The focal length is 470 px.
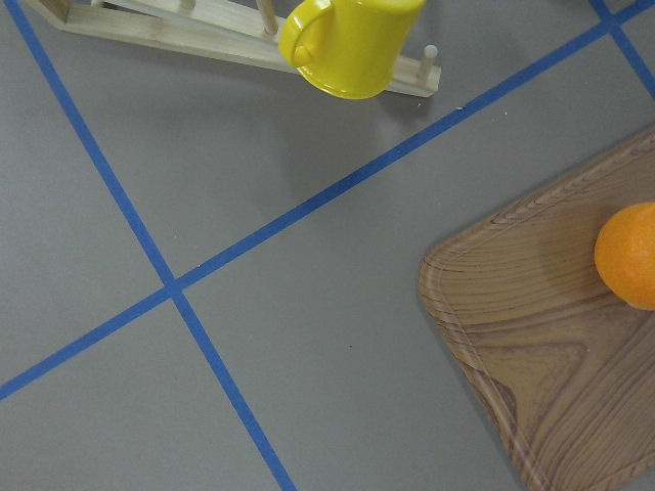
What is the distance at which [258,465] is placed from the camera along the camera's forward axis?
367mm

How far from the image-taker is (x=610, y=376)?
34.8cm

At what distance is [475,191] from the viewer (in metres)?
0.37

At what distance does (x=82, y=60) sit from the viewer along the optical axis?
1.262 feet

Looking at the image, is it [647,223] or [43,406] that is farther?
[43,406]

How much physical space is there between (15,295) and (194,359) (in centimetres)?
15.4

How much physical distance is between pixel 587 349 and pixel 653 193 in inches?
4.92

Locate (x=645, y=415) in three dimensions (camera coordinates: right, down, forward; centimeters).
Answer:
(23.3, 12.4, 34.6)

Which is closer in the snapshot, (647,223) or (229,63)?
(647,223)

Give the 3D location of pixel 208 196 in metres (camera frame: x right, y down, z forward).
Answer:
(-0.094, -0.040, 0.376)

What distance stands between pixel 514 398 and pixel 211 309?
0.782 ft

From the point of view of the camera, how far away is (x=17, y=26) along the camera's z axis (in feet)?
1.27

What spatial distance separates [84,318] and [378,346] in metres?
0.23

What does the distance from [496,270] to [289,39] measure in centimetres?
21.6

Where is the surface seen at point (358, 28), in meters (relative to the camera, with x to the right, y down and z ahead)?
(0.018, -0.126, 0.272)

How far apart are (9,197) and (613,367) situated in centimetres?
48.6

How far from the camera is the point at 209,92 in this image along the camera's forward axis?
37.9 centimetres

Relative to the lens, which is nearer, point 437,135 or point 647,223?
point 647,223

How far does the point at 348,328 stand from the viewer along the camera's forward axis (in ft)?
1.21

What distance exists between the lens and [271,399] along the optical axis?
368 millimetres

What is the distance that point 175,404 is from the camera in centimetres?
37.1
